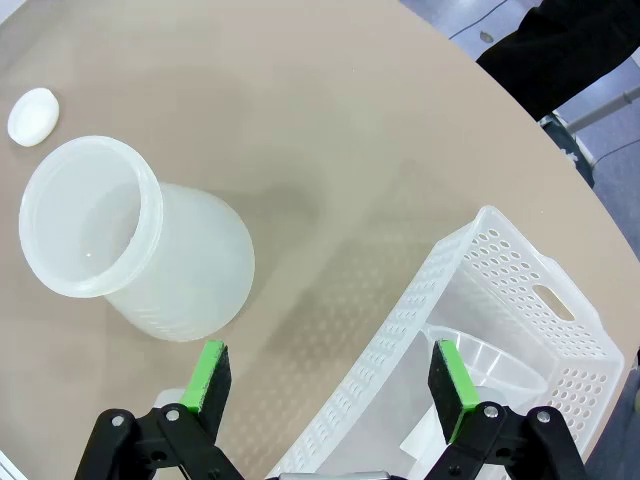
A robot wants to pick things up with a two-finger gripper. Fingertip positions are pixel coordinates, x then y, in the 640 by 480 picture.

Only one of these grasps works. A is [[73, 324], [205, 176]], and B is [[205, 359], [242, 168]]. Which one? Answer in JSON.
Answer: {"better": "A", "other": "misses"}

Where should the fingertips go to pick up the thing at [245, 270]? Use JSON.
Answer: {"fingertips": [[126, 336], [179, 150]]}

